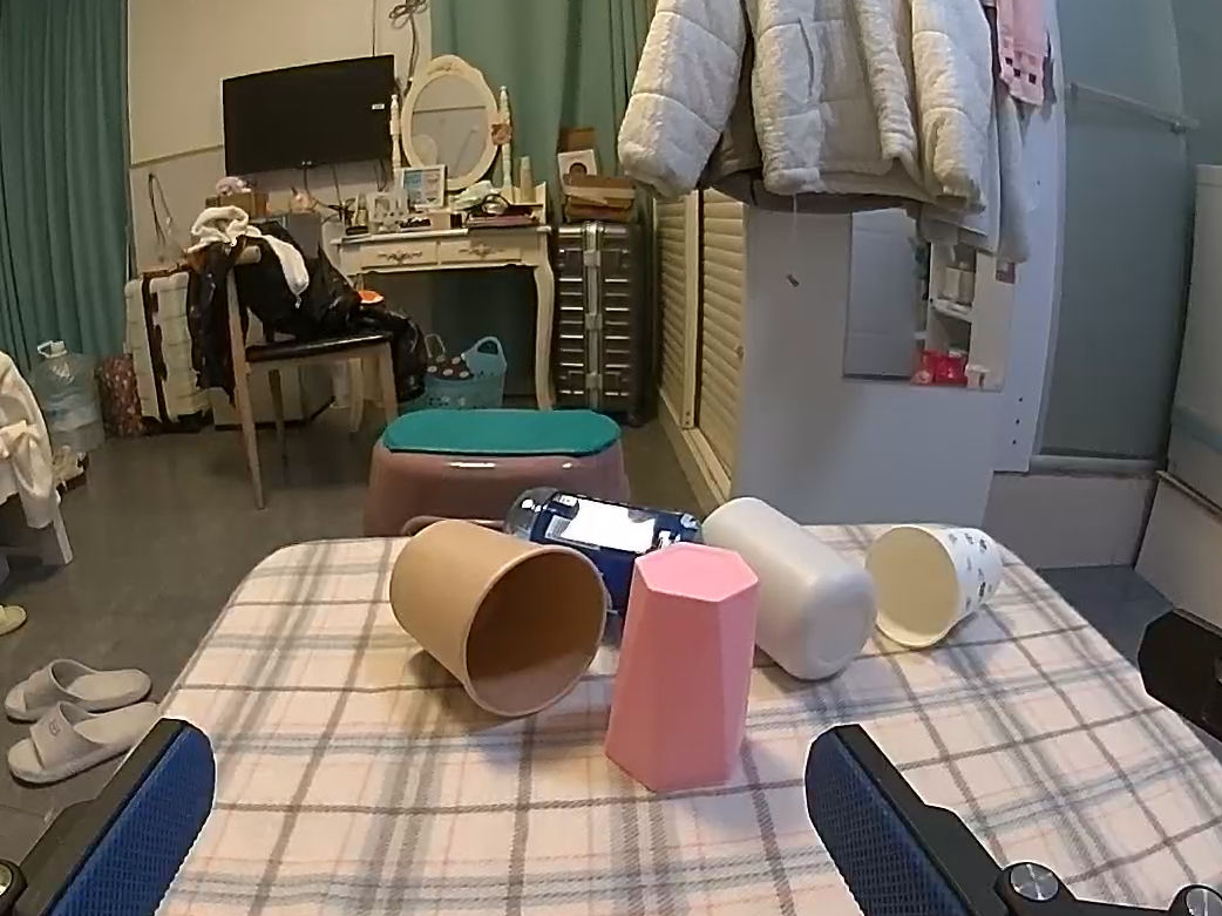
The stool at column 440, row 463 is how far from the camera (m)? It's roughly 0.865 meters from the lens.
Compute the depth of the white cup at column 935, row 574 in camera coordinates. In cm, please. Close to 35.8 centimeters.
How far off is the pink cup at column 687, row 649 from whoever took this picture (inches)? That's 10.9 inches.
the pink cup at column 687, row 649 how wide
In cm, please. 5.5 centimeters
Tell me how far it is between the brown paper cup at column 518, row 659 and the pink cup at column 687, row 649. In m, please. I get 0.137 meters.
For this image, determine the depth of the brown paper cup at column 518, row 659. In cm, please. Its depth is about 39.4 centimeters.
